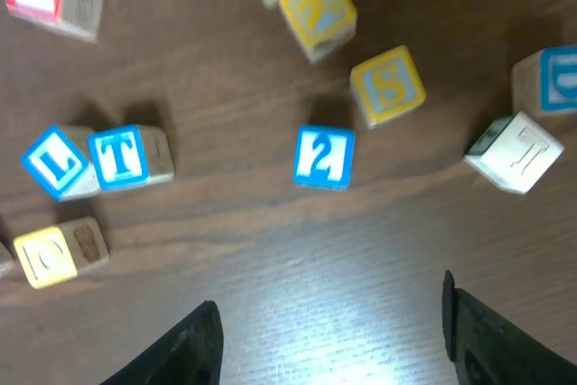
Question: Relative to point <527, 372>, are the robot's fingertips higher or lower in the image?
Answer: higher

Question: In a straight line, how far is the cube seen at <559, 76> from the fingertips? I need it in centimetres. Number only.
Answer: 17.1

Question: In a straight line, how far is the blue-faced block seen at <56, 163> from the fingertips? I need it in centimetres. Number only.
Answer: 18.6

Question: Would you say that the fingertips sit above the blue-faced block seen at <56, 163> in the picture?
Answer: no

